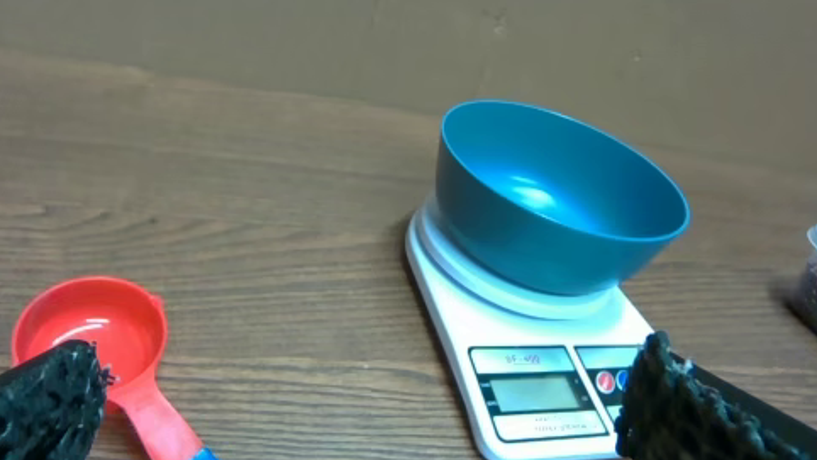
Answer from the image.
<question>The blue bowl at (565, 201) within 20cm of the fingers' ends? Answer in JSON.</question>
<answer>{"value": false}</answer>
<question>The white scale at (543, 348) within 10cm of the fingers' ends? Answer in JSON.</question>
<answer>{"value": false}</answer>
